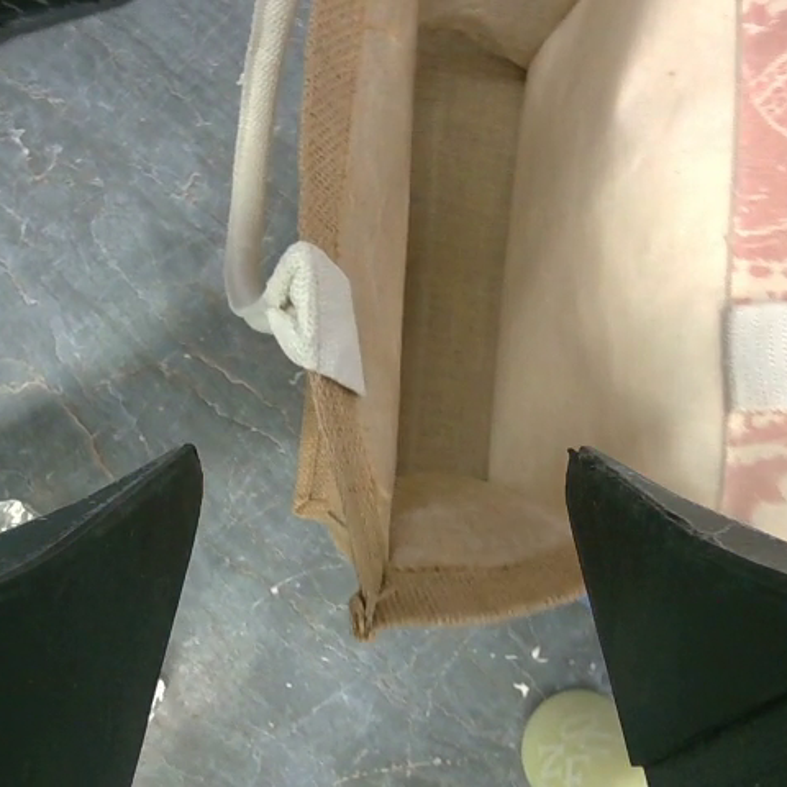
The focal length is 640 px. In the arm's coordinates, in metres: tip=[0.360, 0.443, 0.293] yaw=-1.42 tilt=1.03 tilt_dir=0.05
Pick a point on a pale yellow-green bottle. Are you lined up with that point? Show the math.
Pale yellow-green bottle: at (573, 736)
Going straight down, the gripper lands at: (358, 470)
Offset right in the picture ≈ 0.172 m
Offset up in the picture ≈ -0.170 m
Picture right, in the arm's axes = (cos(yaw), sin(yaw)) = (cos(-1.42), sin(-1.42)) = (0.150, -0.989)
Picture up, in the arm's axes = (-sin(yaw), cos(yaw)) = (0.989, 0.150)
Move = offset right * picture right + offset up * picture up = 0.172 * (0.150, -0.989) + (-0.170) * (0.989, 0.150) = (-0.142, -0.196) m
Target = tip + move = (0.360, 0.443) + (-0.142, -0.196) = (0.218, 0.247) m
Length of the move = sqrt((-0.142)^2 + (-0.196)^2) = 0.242 m
Lined up (within 0.02 m)? 0.242 >= 0.02, so no
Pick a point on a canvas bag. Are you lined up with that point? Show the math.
Canvas bag: at (561, 250)
Going straight down, the gripper lands at: (358, 470)
Offset right in the picture ≈ 0.113 m
Offset up in the picture ≈ 0.110 m
Picture right, in the arm's axes = (cos(yaw), sin(yaw)) = (cos(-1.42), sin(-1.42)) = (0.150, -0.989)
Picture up, in the arm's axes = (-sin(yaw), cos(yaw)) = (0.989, 0.150)
Move = offset right * picture right + offset up * picture up = 0.113 * (0.150, -0.989) + 0.110 * (0.989, 0.150) = (0.126, -0.095) m
Target = tip + move = (0.360, 0.443) + (0.126, -0.095) = (0.486, 0.348) m
Length of the move = sqrt(0.126^2 + (-0.095)^2) = 0.158 m
Lined up (within 0.02 m)? 0.158 >= 0.02, so no
